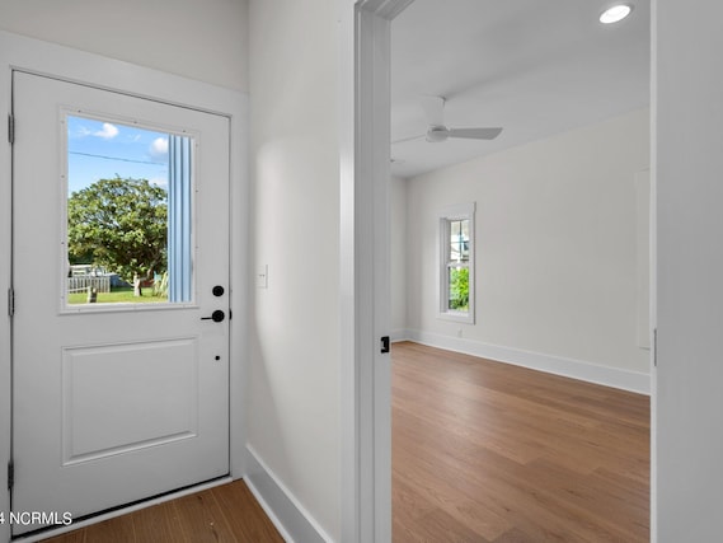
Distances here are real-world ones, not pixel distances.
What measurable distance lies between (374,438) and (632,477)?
1848 millimetres

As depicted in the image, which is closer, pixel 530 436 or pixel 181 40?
pixel 181 40

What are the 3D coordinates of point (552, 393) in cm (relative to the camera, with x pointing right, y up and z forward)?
(180, -115, 372)

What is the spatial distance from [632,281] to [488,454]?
237cm

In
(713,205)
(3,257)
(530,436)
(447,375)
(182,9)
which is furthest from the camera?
(447,375)

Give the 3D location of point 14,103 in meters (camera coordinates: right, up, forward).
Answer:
(-1.49, 0.72, 1.72)

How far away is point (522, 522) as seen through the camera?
185 centimetres

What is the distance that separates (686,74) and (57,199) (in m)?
2.22

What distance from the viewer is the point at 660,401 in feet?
1.94

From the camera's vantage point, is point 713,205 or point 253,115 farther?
point 253,115

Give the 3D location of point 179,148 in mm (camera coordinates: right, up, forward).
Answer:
(-955, 648, 2092)

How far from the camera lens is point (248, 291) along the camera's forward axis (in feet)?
7.39

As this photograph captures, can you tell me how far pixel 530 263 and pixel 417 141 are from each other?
76.4 inches

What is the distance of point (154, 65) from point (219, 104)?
0.34m

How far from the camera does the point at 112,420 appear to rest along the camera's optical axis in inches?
76.5

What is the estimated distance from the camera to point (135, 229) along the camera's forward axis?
2.00 metres

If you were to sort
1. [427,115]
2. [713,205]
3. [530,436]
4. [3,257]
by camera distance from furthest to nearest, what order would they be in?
[427,115]
[530,436]
[3,257]
[713,205]

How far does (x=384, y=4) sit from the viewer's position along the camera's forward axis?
1266mm

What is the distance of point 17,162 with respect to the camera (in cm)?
172

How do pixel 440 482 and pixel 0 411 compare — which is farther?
pixel 440 482

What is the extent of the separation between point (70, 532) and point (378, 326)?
1.76 meters

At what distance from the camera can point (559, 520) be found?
186cm

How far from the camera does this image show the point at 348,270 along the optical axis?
1.33m
